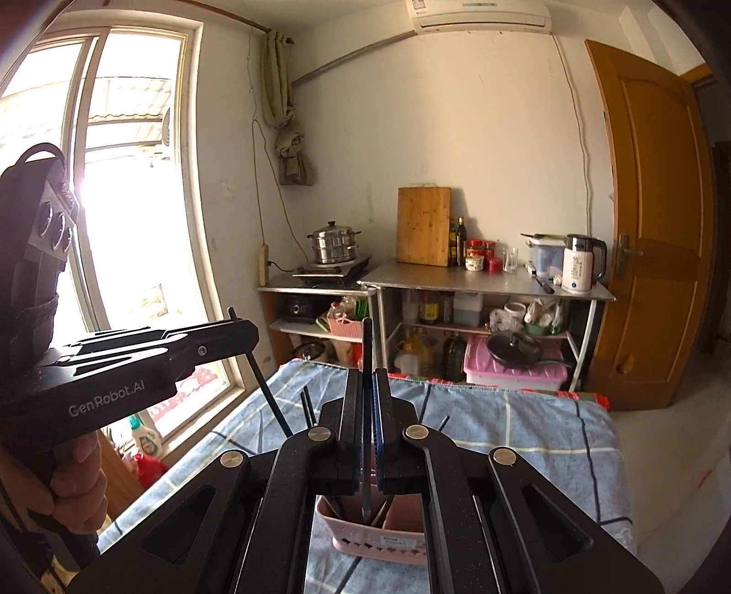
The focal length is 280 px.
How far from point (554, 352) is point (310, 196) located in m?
1.75

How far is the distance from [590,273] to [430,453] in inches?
48.82

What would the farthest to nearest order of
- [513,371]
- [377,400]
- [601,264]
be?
[513,371]
[601,264]
[377,400]

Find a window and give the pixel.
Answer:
(114, 228)

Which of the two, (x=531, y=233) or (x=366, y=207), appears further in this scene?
(x=366, y=207)

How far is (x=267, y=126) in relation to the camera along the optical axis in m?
1.41

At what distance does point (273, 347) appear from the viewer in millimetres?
1737

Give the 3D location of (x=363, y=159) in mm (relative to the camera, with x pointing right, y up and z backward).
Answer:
(-1, 900, -1549)

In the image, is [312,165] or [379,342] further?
[312,165]

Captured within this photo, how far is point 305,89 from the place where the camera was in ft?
4.83

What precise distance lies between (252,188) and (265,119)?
1.561 ft

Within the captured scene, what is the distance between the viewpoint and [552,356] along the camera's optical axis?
1.19 meters

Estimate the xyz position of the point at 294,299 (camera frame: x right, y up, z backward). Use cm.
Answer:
(-41.7, 4.8, -166.8)

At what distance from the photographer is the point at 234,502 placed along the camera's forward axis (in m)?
0.05

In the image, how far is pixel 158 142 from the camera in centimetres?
185.3

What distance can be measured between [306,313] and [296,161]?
0.98 metres

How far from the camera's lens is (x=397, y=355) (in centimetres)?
157.2

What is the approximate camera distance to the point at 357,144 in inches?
60.01
